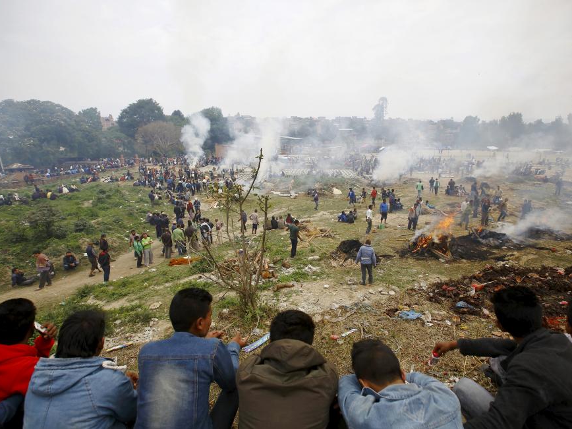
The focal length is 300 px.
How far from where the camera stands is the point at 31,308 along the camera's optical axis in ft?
8.33

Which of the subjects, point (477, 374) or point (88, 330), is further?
point (477, 374)

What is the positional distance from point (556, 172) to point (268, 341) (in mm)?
35784

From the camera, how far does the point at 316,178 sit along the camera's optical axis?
93.3ft

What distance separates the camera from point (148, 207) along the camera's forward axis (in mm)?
21491

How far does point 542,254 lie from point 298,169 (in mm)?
27895

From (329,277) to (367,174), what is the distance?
24.9 meters

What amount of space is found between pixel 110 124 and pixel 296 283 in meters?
85.0

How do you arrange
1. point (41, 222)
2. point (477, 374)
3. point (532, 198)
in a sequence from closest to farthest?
point (477, 374)
point (41, 222)
point (532, 198)

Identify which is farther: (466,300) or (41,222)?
(41,222)

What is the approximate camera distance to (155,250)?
14.3 metres

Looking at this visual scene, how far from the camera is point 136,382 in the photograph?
3.01m

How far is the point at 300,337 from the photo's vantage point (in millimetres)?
2372

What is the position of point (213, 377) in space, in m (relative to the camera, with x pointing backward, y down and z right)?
(-2.22, 1.20, -0.53)

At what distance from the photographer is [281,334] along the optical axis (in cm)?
239

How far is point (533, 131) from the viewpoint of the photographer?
5376 centimetres

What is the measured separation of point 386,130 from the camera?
181 ft

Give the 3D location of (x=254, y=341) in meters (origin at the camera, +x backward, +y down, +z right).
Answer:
(-5.30, 2.25, -0.56)

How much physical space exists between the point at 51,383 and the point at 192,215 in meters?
16.4

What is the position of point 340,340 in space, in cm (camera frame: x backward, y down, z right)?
(-511, 216, 94)

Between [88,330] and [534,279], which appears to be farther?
[534,279]

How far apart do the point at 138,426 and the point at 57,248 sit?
14.2 m

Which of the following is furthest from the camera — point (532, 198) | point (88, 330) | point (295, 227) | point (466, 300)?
point (532, 198)
